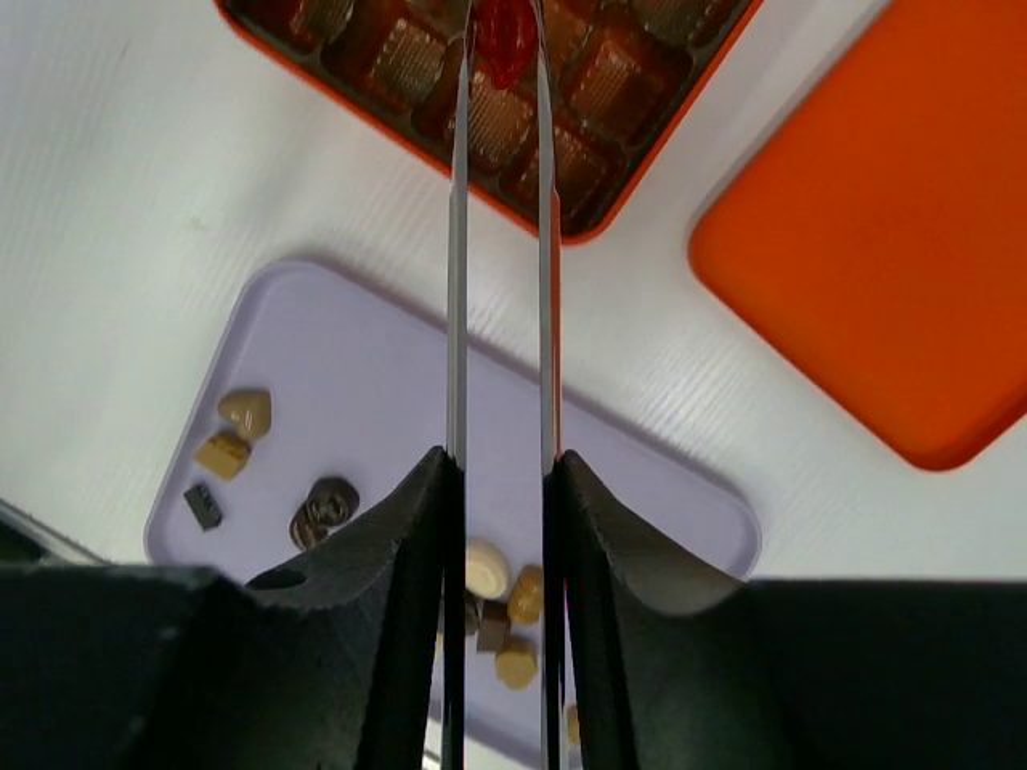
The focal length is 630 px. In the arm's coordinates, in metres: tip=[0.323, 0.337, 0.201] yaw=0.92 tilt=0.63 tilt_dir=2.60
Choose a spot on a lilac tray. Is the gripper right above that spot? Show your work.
Lilac tray: pixel (350, 368)
Spot straight below the gripper: (538, 334)
Offset right in the picture ≈ -0.100 m
Offset up in the picture ≈ -0.019 m
Picture right, in the arm's axes = (cos(yaw), sin(yaw)) = (cos(0.92), sin(0.92)) = (0.606, 0.796)
Picture up, in the arm's axes = (-sin(yaw), cos(yaw)) = (-0.796, 0.606)
Move = offset right · picture right + offset up · picture up = -0.100 · (0.606, 0.796) + (-0.019) · (-0.796, 0.606) = (-0.045, -0.091) m
Goal = tip + move = (0.323, 0.337) + (-0.045, -0.091) = (0.278, 0.246) m
Length of the move = √((-0.045)² + (-0.091)²) = 0.102 m
Lined up (within 0.02 m)? 0.102 ≥ 0.02, so no
